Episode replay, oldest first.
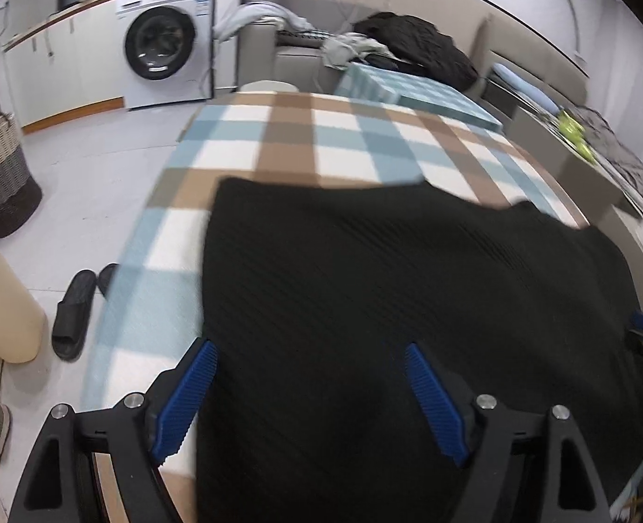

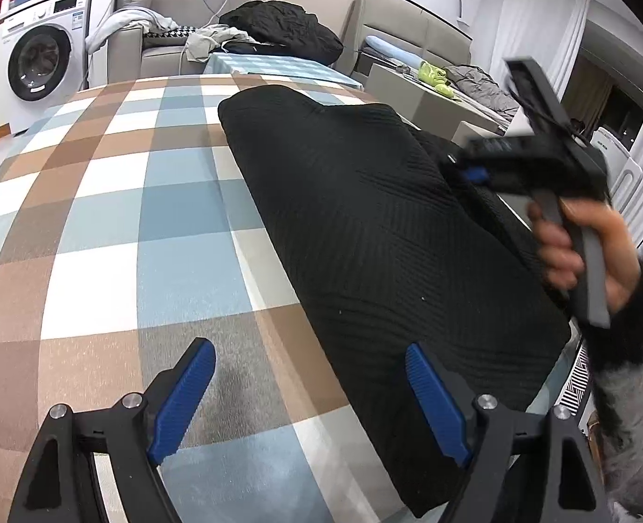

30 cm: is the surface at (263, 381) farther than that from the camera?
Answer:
no
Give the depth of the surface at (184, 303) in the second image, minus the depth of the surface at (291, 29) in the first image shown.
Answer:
-118.8 cm
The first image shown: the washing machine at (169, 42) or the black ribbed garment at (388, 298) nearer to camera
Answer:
the black ribbed garment
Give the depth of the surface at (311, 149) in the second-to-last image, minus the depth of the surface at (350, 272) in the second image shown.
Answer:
17.3 cm
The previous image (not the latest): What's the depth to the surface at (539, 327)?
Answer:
approx. 19.3 cm
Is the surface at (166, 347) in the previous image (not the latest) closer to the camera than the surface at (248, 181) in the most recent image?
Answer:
yes
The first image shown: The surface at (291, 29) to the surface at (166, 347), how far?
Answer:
approx. 191.9 cm
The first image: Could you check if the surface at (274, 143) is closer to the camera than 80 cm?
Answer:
yes
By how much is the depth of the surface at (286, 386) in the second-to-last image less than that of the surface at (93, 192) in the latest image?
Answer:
5.5 cm
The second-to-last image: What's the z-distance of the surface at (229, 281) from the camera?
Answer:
approx. 17.8 cm
